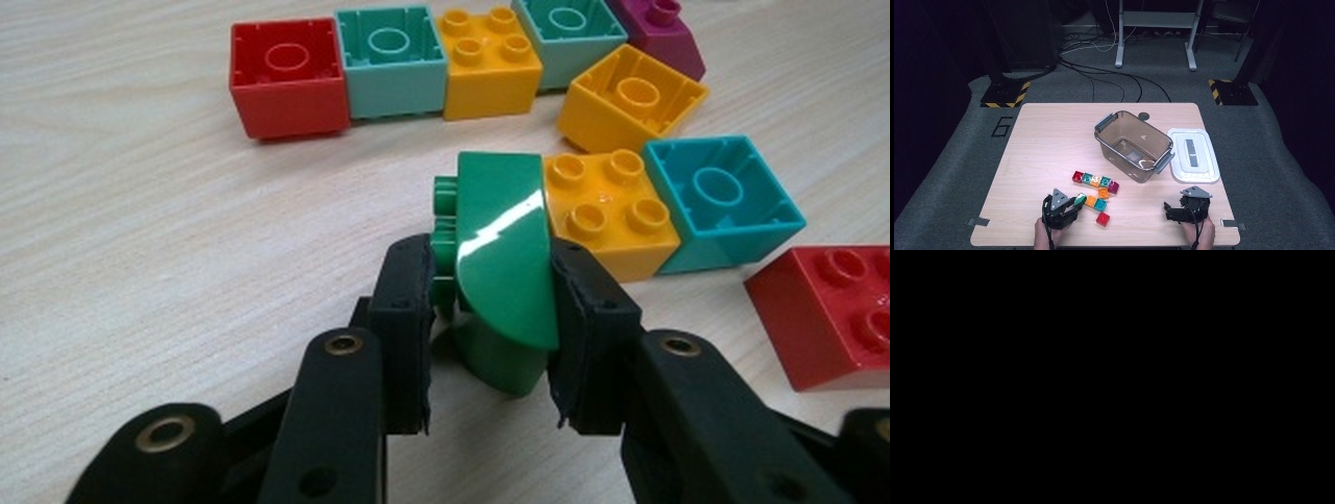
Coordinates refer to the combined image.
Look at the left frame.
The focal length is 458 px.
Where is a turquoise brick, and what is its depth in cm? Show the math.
Position in the image: (723, 200)
Edges: (718, 137), (735, 266)
Apparent size = √((735 - 718)² + (266 - 137)²) = 130 px
Physical size ≈ 3.6 cm
Depth = focal length × physical size / apparent size = 458 × 3.6 / 130 = 12.7 cm
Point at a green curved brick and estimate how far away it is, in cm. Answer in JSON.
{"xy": [505, 240], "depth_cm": 8.9}
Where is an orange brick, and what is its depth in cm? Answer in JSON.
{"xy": [603, 210], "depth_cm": 11.1}
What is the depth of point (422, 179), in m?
0.143
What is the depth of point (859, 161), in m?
0.161
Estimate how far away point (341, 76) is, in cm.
13.3
